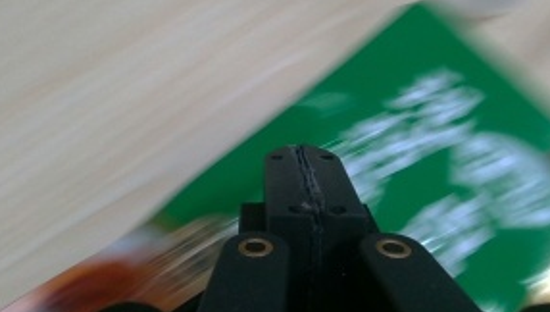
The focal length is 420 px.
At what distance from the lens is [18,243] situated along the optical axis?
0.480 feet

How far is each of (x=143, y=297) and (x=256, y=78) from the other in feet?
0.318

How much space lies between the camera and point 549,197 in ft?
0.515

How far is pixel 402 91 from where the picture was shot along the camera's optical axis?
17.6 cm

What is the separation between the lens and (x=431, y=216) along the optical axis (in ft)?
0.502

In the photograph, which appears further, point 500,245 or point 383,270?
point 500,245

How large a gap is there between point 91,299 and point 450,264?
0.404ft

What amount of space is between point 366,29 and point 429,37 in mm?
28

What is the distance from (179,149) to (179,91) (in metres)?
0.027

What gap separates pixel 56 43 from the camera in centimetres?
18.6

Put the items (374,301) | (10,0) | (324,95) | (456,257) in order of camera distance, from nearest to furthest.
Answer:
(374,301) < (456,257) < (324,95) < (10,0)

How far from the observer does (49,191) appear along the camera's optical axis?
0.508 feet

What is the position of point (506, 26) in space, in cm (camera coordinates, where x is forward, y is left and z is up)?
(19.3, -10.6, 5.9)

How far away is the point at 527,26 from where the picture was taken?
0.632 ft

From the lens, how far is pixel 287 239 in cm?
7.9

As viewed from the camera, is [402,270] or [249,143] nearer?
[402,270]

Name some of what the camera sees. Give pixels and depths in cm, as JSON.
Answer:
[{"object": "green pouch", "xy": [472, 162], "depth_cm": 16.3}]

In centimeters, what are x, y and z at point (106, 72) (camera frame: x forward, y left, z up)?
(17.9, 7.3, 3.6)
